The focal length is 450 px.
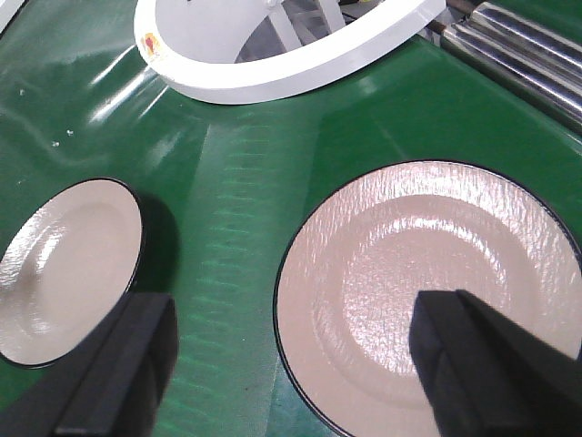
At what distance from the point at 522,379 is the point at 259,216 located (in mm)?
401

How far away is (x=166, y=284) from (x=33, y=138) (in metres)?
0.447

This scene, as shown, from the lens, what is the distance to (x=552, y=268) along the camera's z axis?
0.300m

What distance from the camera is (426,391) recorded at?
0.337 ft

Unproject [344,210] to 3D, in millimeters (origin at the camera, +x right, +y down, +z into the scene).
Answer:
(47, 5, 390)

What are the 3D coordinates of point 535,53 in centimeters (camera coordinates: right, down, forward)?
(23.6, -14.7, 43.6)

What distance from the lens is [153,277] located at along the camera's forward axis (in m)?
0.493

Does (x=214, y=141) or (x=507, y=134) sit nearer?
(x=507, y=134)

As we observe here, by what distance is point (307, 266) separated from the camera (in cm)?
37.9

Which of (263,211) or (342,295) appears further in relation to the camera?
(263,211)

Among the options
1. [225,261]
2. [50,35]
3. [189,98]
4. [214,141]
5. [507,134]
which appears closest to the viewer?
[507,134]

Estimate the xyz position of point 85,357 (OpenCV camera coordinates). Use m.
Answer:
(-0.040, 0.030, 0.089)

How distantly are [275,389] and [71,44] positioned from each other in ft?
2.586

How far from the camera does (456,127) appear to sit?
0.428 metres

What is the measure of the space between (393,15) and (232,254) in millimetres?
304

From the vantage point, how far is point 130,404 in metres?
0.082

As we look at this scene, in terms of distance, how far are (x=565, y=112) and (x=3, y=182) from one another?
775 millimetres

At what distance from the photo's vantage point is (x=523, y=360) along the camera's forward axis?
8.0 cm

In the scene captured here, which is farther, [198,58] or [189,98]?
[198,58]

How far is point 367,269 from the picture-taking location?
371 millimetres

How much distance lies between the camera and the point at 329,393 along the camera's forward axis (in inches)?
12.66

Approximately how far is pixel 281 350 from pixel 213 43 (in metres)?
0.649

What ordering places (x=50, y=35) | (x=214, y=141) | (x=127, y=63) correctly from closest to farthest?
(x=214, y=141)
(x=127, y=63)
(x=50, y=35)
